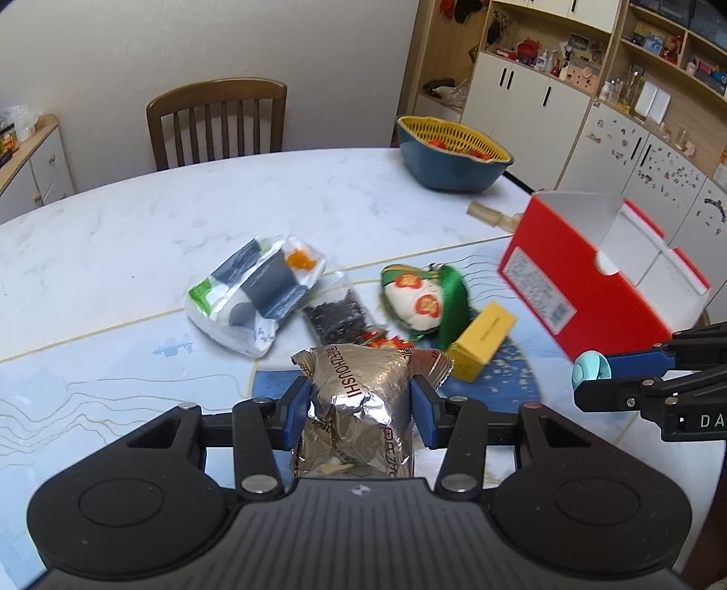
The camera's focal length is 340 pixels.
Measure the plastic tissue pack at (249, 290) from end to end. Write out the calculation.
Physical size ≈ 10.2 cm
Edge pixels: (214, 340), (287, 237)
Apparent size = √((287 − 214)² + (340 − 237)²) = 126 px
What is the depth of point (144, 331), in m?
0.26
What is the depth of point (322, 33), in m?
0.90
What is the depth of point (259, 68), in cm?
91.0
